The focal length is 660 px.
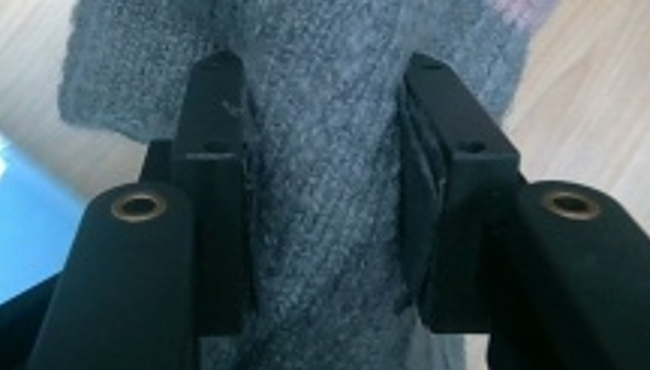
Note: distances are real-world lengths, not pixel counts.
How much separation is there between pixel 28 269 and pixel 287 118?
20.5 centimetres

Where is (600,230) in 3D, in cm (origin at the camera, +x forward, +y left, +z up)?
(7.4, -3.0, -0.5)

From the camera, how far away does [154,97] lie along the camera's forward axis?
0.375 feet

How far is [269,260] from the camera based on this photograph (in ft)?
0.313

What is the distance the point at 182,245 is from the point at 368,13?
0.141ft

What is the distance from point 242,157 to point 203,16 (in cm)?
3.1

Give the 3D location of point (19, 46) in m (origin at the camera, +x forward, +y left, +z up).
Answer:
(0.271, 0.133, 0.060)

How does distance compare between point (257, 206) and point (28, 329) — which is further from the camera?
point (257, 206)

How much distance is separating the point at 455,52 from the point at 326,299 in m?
0.047

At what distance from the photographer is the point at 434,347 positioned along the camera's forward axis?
10.9 centimetres

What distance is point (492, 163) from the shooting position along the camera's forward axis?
80 mm

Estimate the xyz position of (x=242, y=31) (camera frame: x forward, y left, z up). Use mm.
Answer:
(95, 12, 23)

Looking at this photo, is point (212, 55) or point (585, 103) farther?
point (585, 103)

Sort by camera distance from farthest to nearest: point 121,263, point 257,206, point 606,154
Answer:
point 606,154
point 257,206
point 121,263

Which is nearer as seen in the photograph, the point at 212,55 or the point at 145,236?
the point at 145,236

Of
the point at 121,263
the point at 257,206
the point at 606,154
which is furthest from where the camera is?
the point at 606,154

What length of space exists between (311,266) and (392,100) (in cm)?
2.7

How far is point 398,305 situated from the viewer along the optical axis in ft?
0.332

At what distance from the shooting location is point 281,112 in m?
0.093

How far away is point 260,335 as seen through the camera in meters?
0.096

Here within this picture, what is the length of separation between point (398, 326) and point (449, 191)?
29 mm

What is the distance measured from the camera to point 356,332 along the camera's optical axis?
99mm

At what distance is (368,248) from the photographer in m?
0.098
